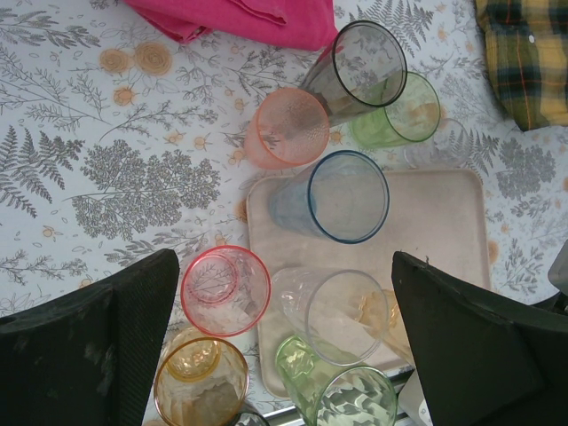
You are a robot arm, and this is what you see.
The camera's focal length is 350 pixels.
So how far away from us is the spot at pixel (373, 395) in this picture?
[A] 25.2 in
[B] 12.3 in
[B]

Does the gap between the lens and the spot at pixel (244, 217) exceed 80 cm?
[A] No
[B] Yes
[A]

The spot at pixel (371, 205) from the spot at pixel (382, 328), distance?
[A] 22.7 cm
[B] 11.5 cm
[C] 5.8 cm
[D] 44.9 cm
[B]

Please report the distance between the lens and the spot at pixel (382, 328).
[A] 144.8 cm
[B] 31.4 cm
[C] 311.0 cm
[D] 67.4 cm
[B]

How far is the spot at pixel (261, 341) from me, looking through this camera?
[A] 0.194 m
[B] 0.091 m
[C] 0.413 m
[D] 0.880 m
[C]

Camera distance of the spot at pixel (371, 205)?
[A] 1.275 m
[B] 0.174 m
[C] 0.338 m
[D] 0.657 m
[C]

